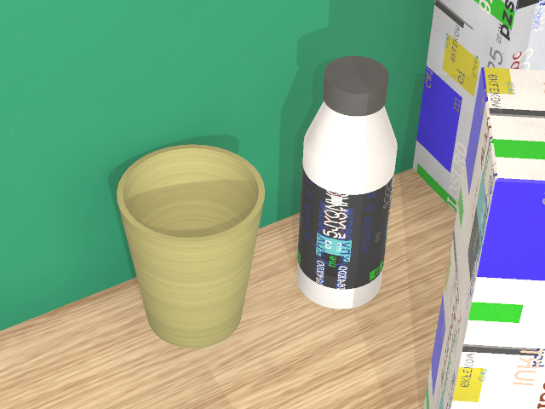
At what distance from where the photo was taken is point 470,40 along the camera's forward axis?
61.9 cm

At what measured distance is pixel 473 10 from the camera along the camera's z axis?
0.609m

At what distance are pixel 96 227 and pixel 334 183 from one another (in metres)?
0.124

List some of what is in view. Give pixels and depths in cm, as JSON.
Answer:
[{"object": "bottle", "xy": [347, 187], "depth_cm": 57.2}]

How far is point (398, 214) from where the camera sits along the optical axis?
0.685m

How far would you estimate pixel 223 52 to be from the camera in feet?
1.902

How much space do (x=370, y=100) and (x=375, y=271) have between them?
0.361 feet

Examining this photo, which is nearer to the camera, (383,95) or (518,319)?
(518,319)

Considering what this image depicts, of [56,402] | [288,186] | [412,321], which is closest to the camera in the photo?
[56,402]

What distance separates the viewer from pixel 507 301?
43.6 centimetres

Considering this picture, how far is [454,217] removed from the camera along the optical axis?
26.93 inches

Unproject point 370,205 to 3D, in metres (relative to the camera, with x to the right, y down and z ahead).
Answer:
(0.047, 0.001, 0.583)

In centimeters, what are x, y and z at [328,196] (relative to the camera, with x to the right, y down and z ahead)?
(2.7, -0.4, 58.0)

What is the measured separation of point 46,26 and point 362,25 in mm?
178

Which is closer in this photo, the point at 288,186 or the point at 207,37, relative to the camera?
the point at 207,37

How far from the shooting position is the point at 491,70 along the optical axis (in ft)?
1.459

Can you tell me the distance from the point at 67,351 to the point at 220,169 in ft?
0.392

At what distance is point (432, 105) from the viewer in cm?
67.2
